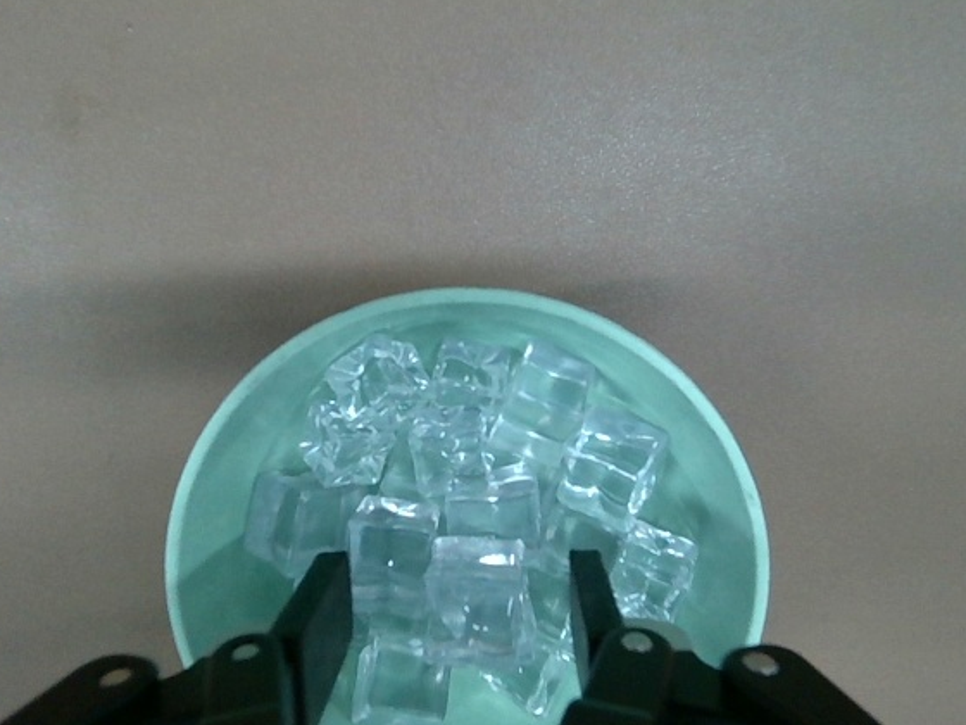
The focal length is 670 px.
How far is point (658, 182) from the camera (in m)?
0.19
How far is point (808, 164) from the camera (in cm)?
18.5
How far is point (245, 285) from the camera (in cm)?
19.0
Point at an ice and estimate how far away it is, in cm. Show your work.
Pixel: (401, 693)
Edges: (357, 678), (447, 693)
Size in pixels = sqrt((447 - 357)**2 + (693 - 678)**2) = 91 px
Actual size ~ 2.5 cm
Distance = focal length * actual size / size in pixels = 670 * 2.5 / 91 = 18.4 cm
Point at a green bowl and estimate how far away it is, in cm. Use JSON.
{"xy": [225, 592], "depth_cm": 16.2}
